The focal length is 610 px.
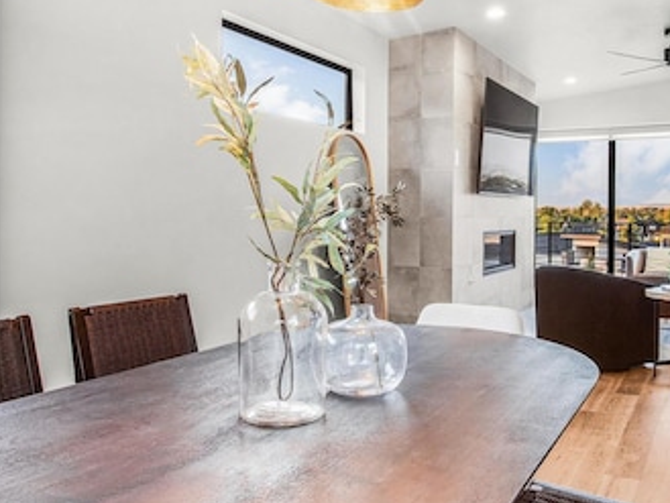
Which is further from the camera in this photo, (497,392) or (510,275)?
(510,275)

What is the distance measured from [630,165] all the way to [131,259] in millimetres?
6679

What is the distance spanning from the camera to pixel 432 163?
5043 mm

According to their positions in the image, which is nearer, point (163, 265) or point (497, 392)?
point (497, 392)

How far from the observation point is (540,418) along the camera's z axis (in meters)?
1.24

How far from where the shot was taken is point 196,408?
137 cm

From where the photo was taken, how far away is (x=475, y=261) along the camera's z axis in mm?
5450

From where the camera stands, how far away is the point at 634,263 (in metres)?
6.64

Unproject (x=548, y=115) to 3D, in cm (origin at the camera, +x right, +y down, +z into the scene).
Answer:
(292, -186, 787)

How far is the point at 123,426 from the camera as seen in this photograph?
127 centimetres

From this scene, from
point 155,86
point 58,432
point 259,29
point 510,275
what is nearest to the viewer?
point 58,432

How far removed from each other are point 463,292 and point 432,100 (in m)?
1.67

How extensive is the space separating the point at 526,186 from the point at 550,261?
210cm

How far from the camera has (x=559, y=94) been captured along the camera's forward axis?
764 cm

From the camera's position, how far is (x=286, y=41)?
4026mm

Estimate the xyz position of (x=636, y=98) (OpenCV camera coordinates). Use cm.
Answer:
(386, -195, 724)

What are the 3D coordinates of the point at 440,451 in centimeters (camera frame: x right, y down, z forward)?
(19, 35, 109)

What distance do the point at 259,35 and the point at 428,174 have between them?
188 cm

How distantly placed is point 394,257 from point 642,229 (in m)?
4.16

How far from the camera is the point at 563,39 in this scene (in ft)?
17.5

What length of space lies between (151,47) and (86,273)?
1.12 meters

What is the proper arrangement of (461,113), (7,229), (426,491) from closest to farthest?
(426,491)
(7,229)
(461,113)

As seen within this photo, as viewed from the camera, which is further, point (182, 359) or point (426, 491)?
point (182, 359)
